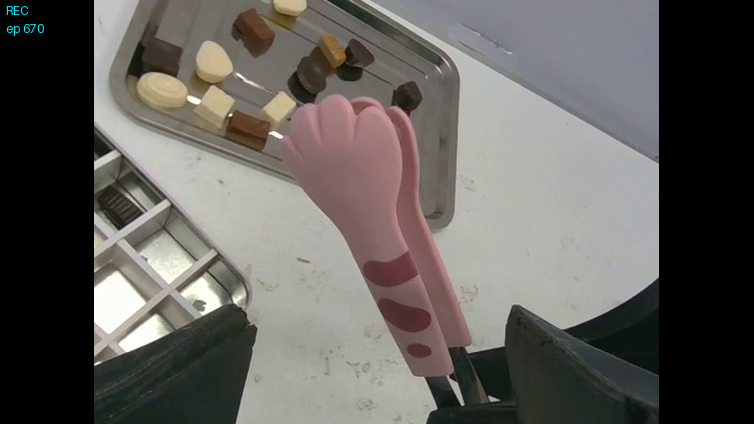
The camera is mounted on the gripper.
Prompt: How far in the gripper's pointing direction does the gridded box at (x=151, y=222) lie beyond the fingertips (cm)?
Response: 13.9 cm

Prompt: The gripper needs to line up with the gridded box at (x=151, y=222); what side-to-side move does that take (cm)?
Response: Left by 16.1 cm

